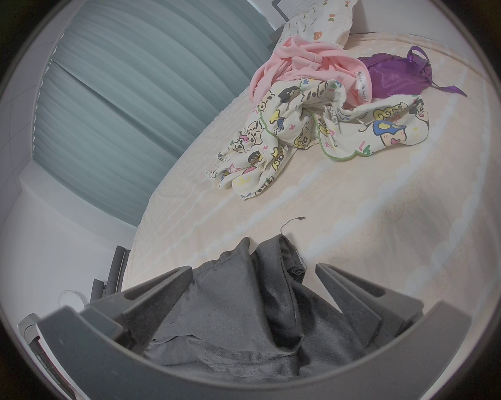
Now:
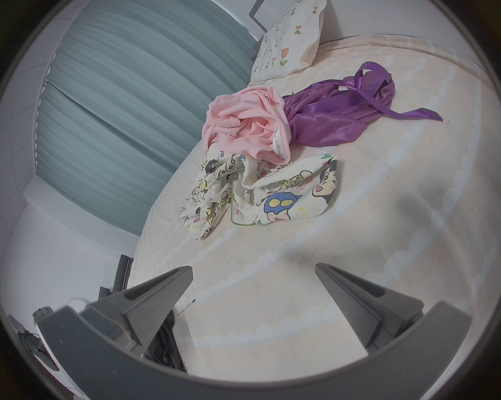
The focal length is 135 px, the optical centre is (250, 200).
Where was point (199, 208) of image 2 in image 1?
[255, 152]
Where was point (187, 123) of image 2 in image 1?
[196, 106]
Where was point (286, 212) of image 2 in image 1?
[403, 131]
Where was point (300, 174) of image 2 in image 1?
[400, 104]
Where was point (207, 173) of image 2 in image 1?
[281, 102]
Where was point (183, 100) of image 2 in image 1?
[194, 82]
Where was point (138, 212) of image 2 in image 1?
[136, 201]
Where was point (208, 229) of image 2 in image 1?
[270, 177]
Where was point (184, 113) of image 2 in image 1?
[194, 95]
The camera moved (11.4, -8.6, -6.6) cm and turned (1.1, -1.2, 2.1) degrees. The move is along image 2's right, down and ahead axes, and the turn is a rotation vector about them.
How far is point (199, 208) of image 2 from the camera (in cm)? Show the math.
Match in image 1: (255, 152)
Lens distortion: small
With the camera's turn undone = (255, 152) rotated by (-1.1, 1.2, -2.1) degrees = (256, 155)
Parallax in x = 256 - 199 = 57 px
Pixels from centre = 256 - 250 = 6 px
Depth = (focal length × move right - pixels from centre × move ahead) / parallax = (135 × 11.4 - 6 × (-6.6)) / 57 = (1539 - (-39.6)) / 57 = 1578.6 / 57 = 27.7 cm
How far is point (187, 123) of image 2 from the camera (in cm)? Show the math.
Match in image 1: (196, 106)
Lens distortion: too large to triangulate
Depth ≈ 119.5 cm
